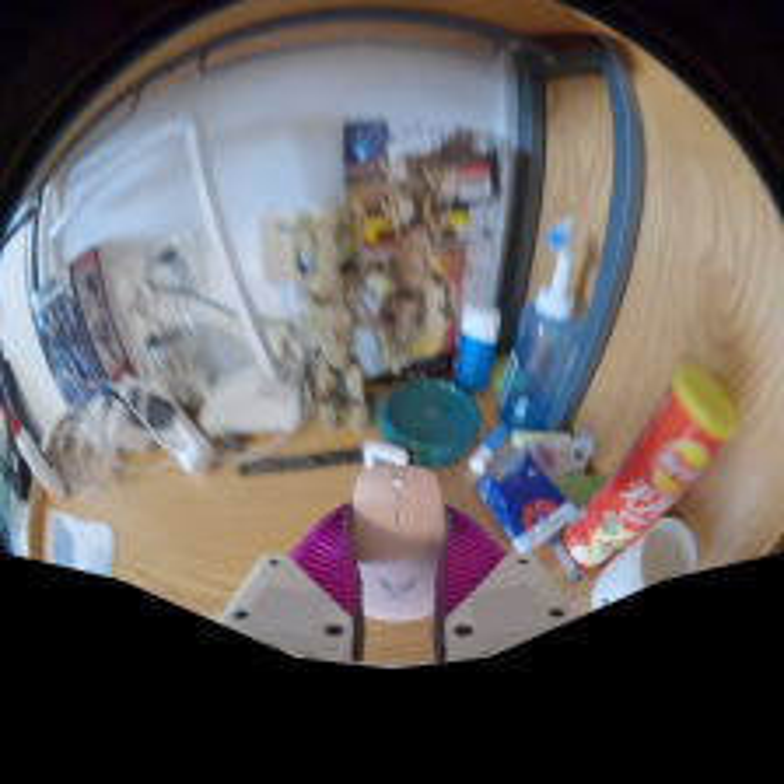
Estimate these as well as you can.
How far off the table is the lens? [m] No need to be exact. 0.29 meters
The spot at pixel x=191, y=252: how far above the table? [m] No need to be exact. 0.22 meters
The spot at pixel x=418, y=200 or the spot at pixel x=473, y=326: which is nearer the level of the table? The spot at pixel x=473, y=326
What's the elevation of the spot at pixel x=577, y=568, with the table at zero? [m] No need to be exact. 0.00 meters
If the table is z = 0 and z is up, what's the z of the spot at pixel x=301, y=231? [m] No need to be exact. 0.24 meters
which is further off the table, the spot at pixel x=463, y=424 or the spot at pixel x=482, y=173 The spot at pixel x=482, y=173
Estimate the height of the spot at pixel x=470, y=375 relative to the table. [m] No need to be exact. 0.05 meters
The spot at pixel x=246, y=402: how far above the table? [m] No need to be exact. 0.02 meters
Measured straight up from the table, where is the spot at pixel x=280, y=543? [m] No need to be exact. 0.00 meters
